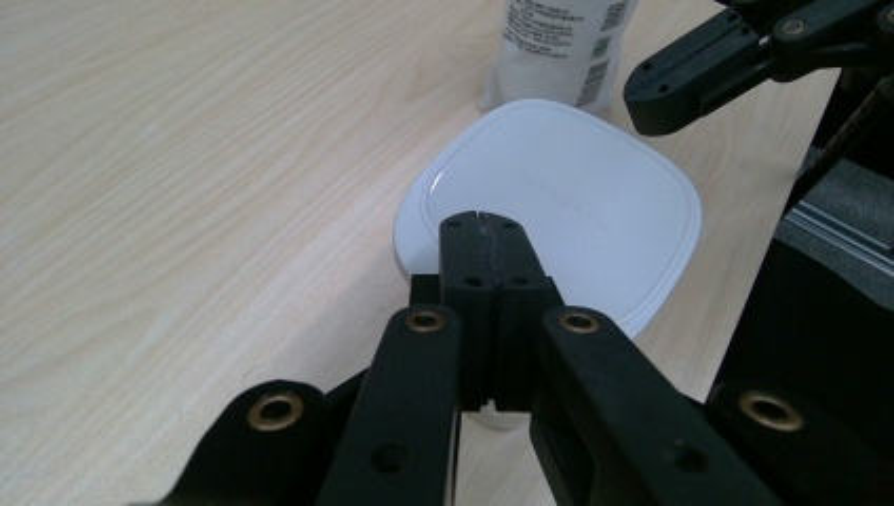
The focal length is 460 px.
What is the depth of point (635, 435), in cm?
5.3
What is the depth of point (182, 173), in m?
0.27
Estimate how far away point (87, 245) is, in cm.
23.8
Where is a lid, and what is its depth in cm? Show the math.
Location: (540, 165)
Opposite edges: (421, 172), (692, 246)
Apparent span = √((692 - 421)² + (246 - 172)²) = 281 px
Actual span ≈ 7.5 cm
Depth = focal length · actual span / apparent span = 460 · 7.5 / 281 = 12.3 cm
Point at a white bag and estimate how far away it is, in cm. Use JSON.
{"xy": [557, 57], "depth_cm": 26.8}
